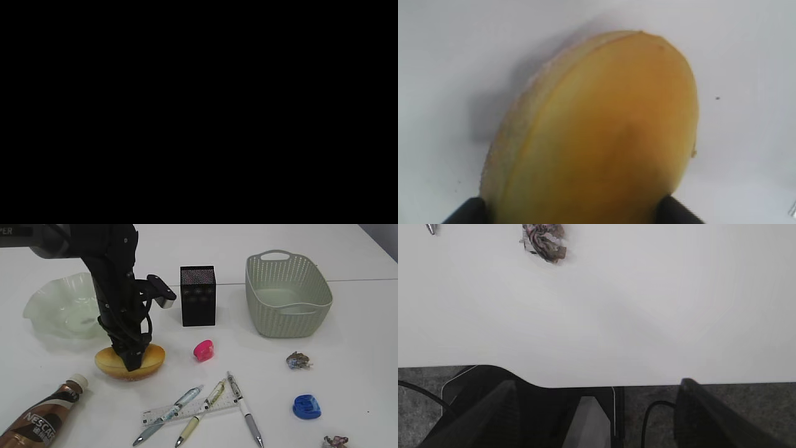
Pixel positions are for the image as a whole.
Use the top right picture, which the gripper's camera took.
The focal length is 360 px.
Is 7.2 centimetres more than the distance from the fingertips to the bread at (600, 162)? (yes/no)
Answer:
Yes
